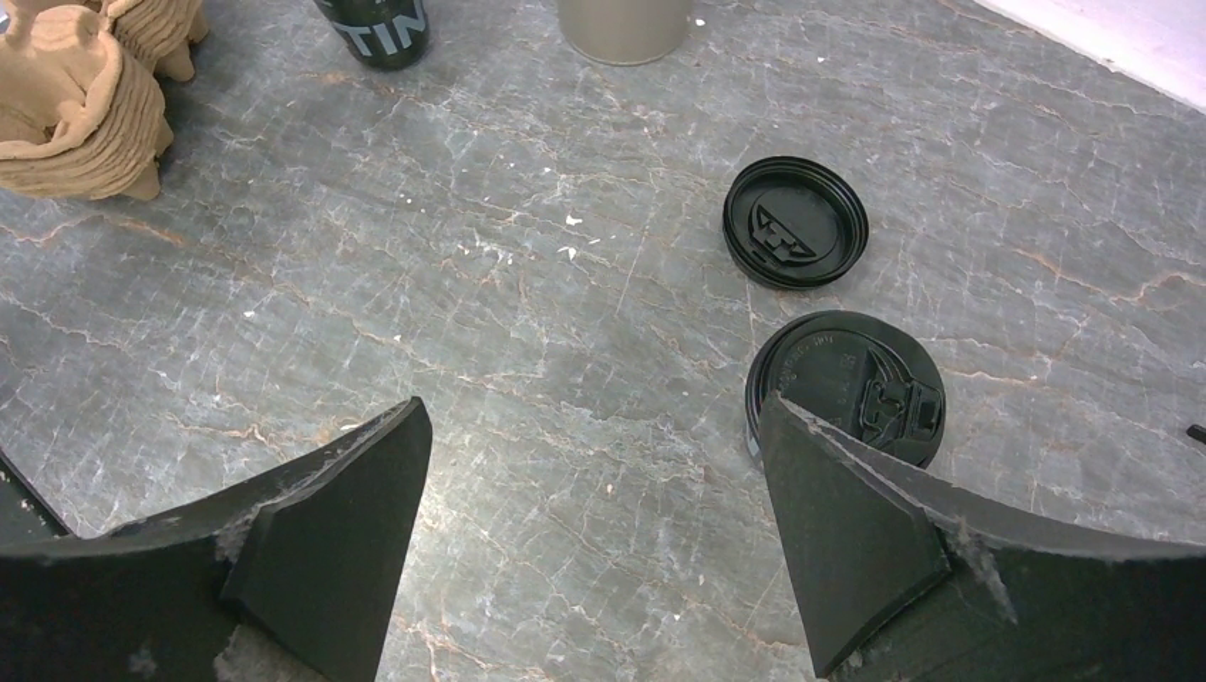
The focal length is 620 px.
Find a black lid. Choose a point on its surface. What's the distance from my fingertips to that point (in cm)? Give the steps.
Where the fingertips would meet: pixel (593, 412), depth ~ 15.0 cm
Black lid: pixel (792, 206), depth ~ 40.8 cm
Forward = object depth - fingertip depth = 40.8 - 15.0 = 25.8 cm
Right of the fingertips ~ 13.0 cm
Down from the fingertips ~ -10.7 cm
Distance = sqrt(forward**2 + right**2 + down**2) = sqrt(25.8**2 + 13.0**2 + (-10.7)**2) = 30.8 cm
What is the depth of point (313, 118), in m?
0.47
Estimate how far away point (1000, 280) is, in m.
0.40
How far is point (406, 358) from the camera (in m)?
0.40
